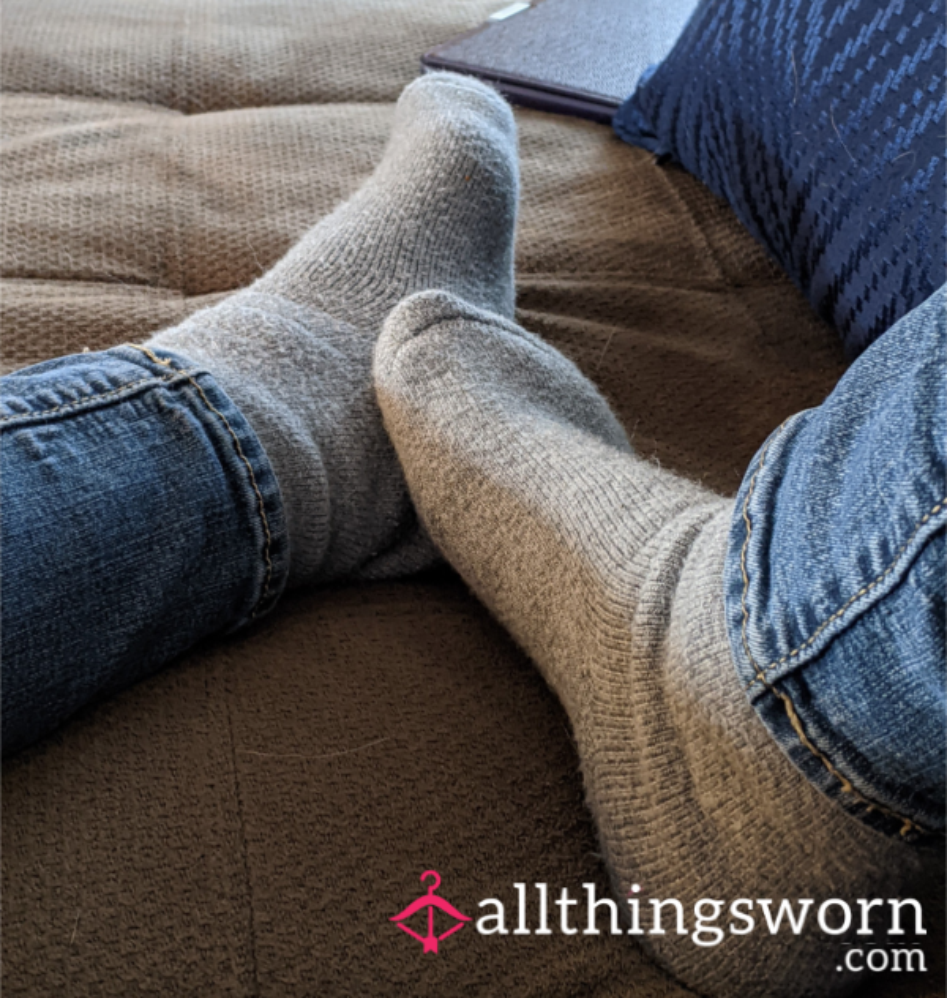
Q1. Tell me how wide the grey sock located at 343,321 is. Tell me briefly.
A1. Approximately 0.114 m.

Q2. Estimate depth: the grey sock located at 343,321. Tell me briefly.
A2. About 0.677 m.

